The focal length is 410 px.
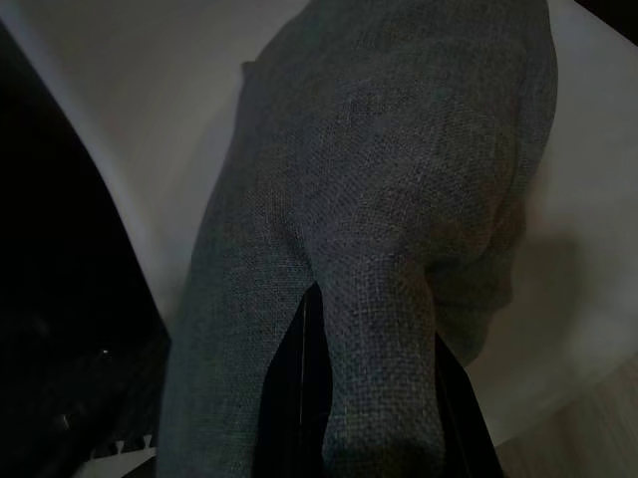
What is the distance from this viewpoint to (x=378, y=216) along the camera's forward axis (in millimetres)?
89

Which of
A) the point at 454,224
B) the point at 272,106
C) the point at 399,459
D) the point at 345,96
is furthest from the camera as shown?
the point at 272,106

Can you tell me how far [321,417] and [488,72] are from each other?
0.442 feet

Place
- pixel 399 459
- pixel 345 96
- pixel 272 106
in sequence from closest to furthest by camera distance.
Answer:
1. pixel 399 459
2. pixel 345 96
3. pixel 272 106

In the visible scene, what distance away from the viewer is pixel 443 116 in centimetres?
12.0

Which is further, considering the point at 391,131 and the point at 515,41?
the point at 515,41

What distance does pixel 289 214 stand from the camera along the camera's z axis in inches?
5.14

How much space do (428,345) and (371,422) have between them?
17 mm

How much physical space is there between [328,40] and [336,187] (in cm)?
11.6

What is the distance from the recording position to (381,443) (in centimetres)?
6.3

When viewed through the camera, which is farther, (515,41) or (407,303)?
(515,41)

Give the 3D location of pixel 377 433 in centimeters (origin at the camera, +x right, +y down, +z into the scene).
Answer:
(0.9, 3.1, 6.4)

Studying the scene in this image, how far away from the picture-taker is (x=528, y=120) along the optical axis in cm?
18.7

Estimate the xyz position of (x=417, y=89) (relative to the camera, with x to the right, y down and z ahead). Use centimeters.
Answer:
(3.2, -4.7, 13.0)

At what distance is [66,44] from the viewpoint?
307mm

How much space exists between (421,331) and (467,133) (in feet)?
0.23

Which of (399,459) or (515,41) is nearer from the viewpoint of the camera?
(399,459)

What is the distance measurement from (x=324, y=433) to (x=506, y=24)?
7.04 inches

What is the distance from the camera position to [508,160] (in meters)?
0.13

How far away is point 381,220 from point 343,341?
0.093 ft

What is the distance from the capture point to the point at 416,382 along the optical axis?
68 millimetres

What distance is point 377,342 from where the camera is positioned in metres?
0.07

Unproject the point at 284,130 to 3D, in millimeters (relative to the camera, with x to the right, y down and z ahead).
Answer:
(-14, -42, 165)
